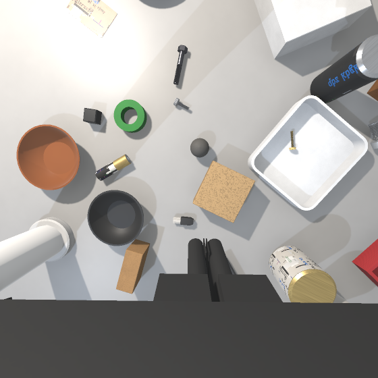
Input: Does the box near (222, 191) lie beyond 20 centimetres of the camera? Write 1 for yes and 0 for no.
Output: 1
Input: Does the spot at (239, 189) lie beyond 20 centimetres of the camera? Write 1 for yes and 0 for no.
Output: 1
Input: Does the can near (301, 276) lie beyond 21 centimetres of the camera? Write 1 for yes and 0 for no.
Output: 1
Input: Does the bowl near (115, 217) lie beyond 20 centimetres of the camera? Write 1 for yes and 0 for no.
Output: 1
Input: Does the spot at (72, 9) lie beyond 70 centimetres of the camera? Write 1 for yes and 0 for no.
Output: 0
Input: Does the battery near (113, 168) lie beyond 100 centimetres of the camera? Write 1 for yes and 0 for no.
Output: 0
